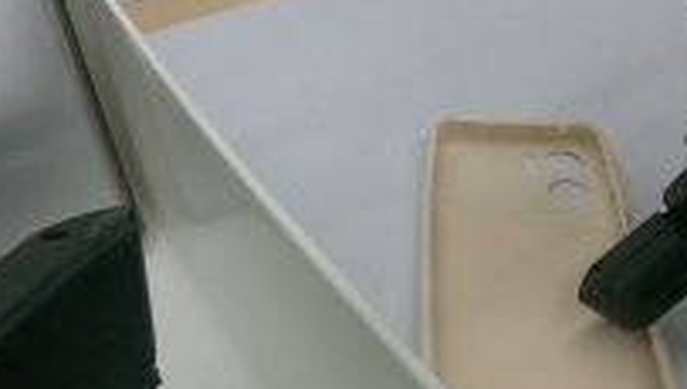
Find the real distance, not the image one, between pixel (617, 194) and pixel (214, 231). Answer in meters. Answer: approx. 0.180 meters
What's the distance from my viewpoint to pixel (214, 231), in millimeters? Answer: approx. 223 millimeters
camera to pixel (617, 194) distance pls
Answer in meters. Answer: approx. 0.310 meters
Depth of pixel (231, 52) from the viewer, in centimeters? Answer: approx. 42.0 centimeters
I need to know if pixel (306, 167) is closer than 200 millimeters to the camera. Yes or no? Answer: no
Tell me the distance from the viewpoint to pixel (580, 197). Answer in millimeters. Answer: approx. 316 millimeters
